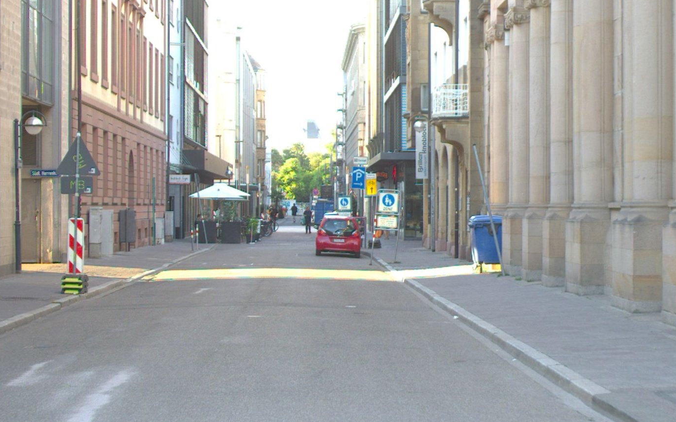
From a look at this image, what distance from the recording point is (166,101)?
2789 inches

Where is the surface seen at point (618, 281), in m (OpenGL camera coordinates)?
(4.64, -1.16, -27.80)

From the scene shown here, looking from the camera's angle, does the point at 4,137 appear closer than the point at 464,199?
Yes

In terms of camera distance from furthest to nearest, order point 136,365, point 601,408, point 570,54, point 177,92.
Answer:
point 177,92 > point 570,54 > point 136,365 > point 601,408

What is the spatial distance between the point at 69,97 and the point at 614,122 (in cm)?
2114

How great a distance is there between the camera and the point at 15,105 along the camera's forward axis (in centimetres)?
3627

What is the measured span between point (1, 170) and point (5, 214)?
98 cm

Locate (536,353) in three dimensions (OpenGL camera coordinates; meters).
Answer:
(2.11, -1.51, -17.88)

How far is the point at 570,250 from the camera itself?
3151 centimetres

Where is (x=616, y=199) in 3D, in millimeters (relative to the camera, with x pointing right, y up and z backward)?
(4629, 184, -27876)

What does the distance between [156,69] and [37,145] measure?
92.2ft

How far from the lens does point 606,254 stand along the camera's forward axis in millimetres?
27806

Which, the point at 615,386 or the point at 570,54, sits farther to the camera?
the point at 570,54

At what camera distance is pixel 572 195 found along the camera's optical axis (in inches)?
1248

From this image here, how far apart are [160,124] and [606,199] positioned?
41114mm

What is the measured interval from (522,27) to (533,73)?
11.7 feet

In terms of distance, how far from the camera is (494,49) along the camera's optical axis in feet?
160

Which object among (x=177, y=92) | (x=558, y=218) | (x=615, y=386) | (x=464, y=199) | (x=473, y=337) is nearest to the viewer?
(x=615, y=386)

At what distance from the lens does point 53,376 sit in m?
15.3

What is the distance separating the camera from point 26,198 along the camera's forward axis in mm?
37594

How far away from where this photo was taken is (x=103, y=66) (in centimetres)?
5039

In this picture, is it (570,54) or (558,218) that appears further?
(558,218)

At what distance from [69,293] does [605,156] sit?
9.36 meters
